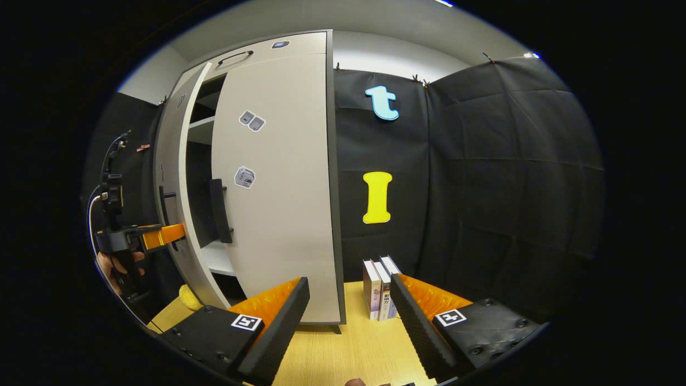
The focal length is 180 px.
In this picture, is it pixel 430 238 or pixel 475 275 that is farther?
pixel 430 238

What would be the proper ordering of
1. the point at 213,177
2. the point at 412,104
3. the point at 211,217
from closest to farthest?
the point at 213,177
the point at 211,217
the point at 412,104

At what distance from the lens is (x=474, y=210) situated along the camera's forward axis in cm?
70.6

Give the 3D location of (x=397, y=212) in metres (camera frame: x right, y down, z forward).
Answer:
(0.324, 0.128, 1.019)

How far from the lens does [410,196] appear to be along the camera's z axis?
1027 mm

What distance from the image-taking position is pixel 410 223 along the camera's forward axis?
1042mm

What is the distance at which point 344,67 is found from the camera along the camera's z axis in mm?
936

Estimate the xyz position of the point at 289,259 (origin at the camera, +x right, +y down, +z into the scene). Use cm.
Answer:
(-11.2, 15.6, 33.2)

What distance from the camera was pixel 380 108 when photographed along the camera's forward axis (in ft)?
3.10

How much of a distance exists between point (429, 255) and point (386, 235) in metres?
0.35

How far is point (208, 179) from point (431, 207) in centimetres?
119.7

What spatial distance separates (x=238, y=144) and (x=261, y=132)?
0.179 ft

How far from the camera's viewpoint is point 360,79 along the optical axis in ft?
3.09

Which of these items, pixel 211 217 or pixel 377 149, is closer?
pixel 211 217

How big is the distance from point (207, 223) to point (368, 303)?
2.282ft

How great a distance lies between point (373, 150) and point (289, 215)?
2.538 feet

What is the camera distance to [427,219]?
1.05 meters

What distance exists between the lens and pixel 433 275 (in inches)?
36.77

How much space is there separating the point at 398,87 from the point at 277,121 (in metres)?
1.08

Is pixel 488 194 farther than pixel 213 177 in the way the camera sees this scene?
Yes

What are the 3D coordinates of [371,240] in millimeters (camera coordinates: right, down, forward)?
(167, 317, 1008)

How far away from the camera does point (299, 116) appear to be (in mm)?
303

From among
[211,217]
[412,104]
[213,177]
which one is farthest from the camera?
[412,104]
